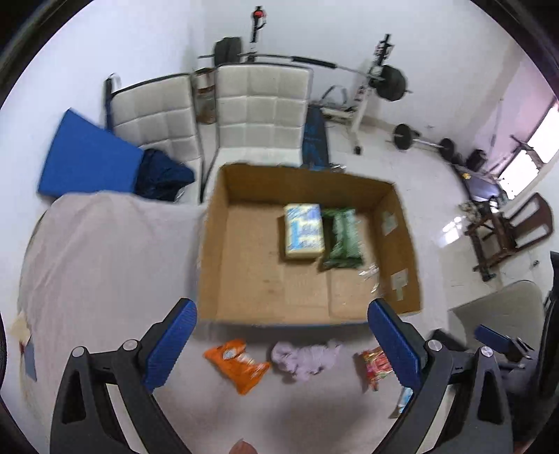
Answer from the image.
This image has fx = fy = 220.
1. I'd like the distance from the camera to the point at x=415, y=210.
approximately 1.465 m
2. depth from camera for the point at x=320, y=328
approximately 0.336 m
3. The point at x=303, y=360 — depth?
approximately 0.305 m
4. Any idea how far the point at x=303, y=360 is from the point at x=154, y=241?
approximately 0.349 m
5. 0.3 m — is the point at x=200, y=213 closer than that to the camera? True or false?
false
